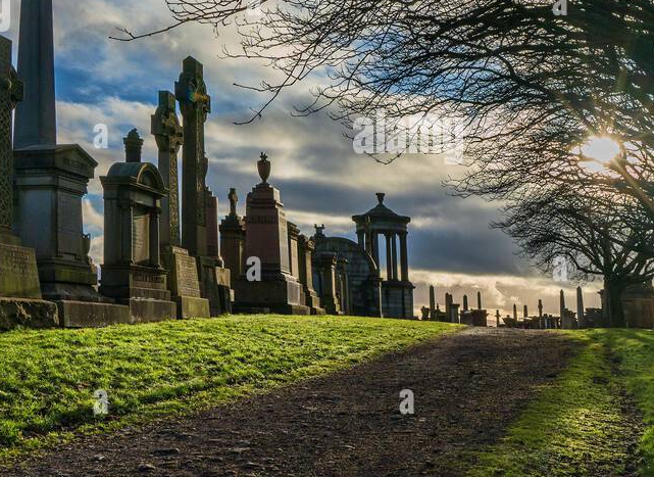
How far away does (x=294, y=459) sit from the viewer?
830 cm

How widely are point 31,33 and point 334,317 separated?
12729 mm

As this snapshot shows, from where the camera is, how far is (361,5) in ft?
25.5

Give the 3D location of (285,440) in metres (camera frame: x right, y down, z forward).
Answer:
(-0.43, 2.18, 9.04)

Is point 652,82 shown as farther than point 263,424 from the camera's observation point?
Yes

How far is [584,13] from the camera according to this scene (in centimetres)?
893

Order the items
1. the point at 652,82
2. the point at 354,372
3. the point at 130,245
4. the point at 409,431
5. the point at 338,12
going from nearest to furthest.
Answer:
the point at 338,12 < the point at 409,431 < the point at 652,82 < the point at 354,372 < the point at 130,245

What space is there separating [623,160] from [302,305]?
1354cm

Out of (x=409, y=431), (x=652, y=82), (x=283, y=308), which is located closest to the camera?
(x=409, y=431)

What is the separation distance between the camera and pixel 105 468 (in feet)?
25.4

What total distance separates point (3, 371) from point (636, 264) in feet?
106

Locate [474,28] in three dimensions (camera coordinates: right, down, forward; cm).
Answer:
(166, -236, 886)

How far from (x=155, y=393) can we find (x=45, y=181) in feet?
29.3

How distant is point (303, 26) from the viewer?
25.5 feet

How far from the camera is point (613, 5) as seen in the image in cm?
839

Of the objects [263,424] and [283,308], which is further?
[283,308]

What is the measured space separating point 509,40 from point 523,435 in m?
5.02

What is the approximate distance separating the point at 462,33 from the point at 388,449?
15.0 feet

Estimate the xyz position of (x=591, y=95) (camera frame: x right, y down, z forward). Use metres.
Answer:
(4.36, -2.35, 12.90)

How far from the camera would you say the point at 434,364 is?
53.7 feet

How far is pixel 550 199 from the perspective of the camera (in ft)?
87.3

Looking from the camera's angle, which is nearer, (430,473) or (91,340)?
(430,473)

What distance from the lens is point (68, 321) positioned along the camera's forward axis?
16.7 metres
